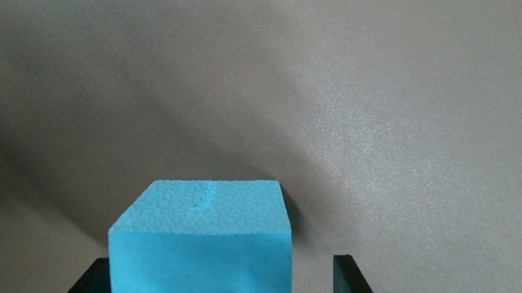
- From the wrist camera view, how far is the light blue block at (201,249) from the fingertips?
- 2.0 inches.
